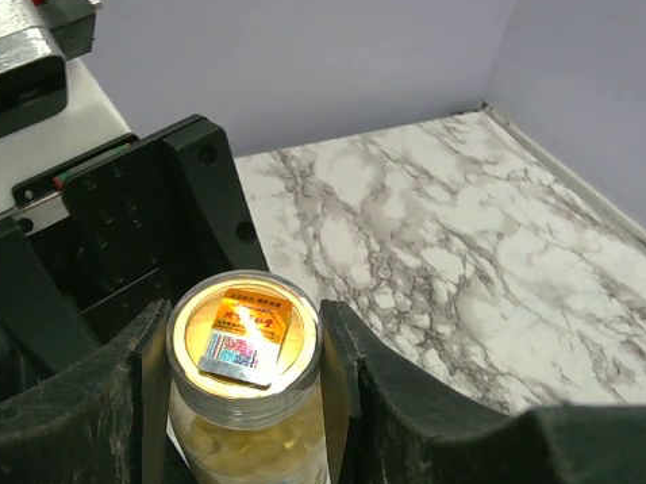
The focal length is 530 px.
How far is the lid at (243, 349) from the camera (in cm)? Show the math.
Real size ≈ 4.0 cm
Edges: (243, 271), (243, 427)
Apparent size = 427 - 271 = 156 px
Depth = focal length * real size / apparent size = 530 * 4.0 / 156 = 13.6 cm
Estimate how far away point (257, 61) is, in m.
0.704
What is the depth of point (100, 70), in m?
0.636
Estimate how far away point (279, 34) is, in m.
0.689
